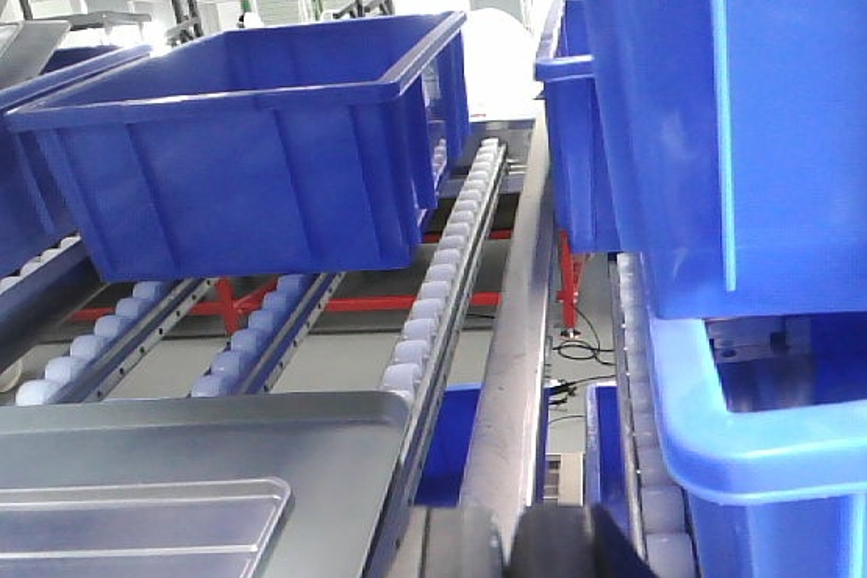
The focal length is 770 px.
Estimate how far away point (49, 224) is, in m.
0.765
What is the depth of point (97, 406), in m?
0.522
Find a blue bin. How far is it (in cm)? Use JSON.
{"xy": [281, 147], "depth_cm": 65.6}
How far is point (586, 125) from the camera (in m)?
0.604
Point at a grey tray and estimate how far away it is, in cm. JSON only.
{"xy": [333, 444], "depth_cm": 44.9}
